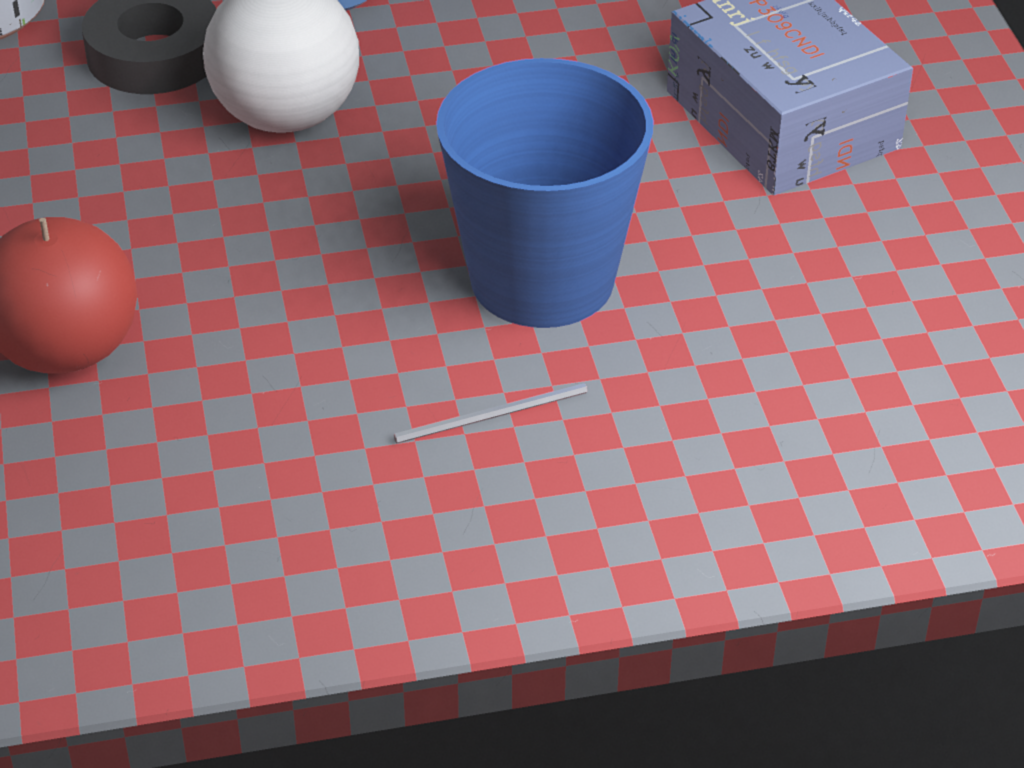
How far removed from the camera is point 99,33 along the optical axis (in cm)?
109.6

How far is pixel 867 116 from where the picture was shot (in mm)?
1036

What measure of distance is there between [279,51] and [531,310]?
171mm

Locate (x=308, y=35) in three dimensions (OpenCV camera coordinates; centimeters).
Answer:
(-9.1, -15.6, 102.3)

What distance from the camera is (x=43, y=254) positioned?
916mm

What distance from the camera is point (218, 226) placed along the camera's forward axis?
1022 millimetres

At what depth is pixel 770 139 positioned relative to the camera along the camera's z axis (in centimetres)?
102.2

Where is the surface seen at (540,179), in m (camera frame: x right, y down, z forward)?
(0.012, -0.090, 0.999)

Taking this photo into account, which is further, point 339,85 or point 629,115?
point 339,85

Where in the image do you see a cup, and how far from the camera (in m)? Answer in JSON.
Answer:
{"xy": [544, 142], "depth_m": 0.989}

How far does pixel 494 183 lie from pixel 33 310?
191 mm

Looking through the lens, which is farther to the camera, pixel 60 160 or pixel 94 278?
pixel 60 160

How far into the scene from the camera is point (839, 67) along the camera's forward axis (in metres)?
1.030

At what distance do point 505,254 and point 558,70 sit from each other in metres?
0.087

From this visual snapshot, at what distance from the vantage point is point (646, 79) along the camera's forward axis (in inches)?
43.40

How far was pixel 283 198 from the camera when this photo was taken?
103.6 cm

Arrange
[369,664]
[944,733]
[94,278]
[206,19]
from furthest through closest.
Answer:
[944,733] > [206,19] > [94,278] > [369,664]

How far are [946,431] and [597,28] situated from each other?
313mm
